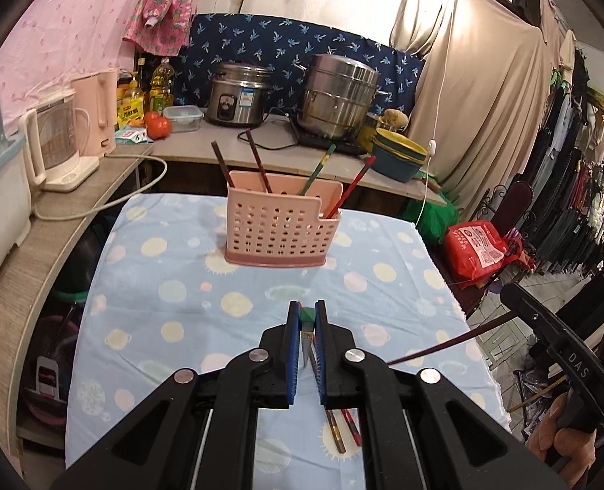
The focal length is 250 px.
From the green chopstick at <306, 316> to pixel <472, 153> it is 1441 millimetres.
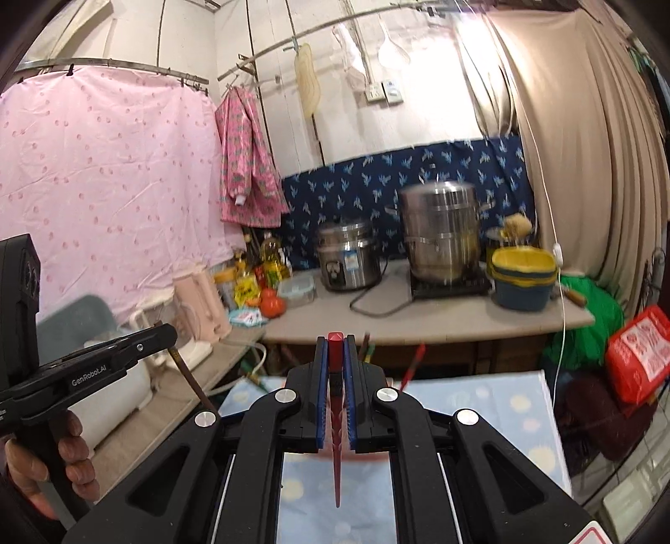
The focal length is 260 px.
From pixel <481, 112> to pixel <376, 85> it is 512 millimetres.
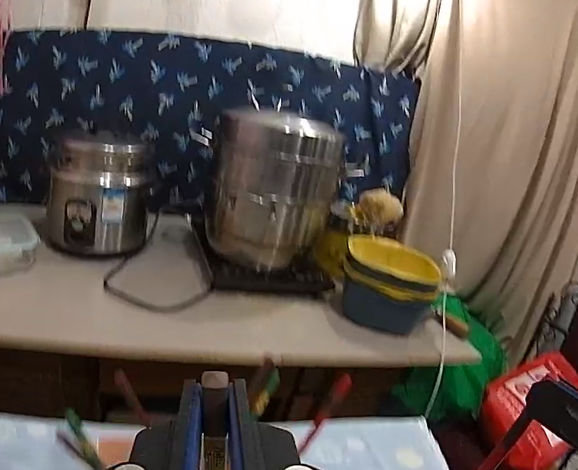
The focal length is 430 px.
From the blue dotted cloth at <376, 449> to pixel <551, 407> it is 497 millimetres.
